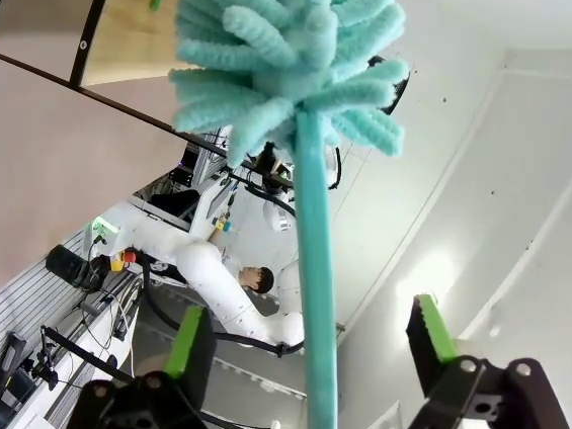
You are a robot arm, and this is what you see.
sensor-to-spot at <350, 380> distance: 3.5m
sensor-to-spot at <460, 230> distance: 2.8m
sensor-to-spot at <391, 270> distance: 3.9m
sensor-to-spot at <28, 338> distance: 0.8m
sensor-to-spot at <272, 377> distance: 3.5m
